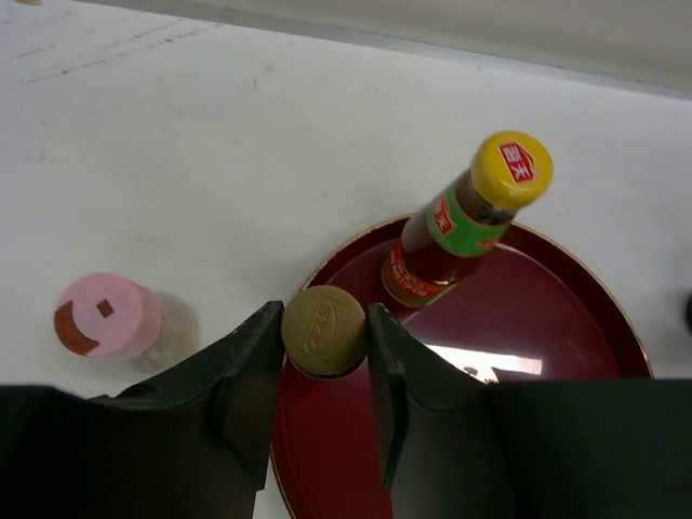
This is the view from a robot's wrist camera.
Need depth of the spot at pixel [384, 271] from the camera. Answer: Roughly 32.6 centimetres from the viewpoint.
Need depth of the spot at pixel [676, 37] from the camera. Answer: Roughly 41.5 centimetres from the viewpoint.
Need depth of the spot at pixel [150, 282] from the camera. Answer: Roughly 34.1 centimetres from the viewpoint.
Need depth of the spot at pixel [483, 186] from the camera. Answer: Roughly 17.9 centimetres from the viewpoint.
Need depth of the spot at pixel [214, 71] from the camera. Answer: Roughly 40.3 centimetres from the viewpoint.
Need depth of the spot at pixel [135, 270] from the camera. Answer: Roughly 34.2 centimetres from the viewpoint.
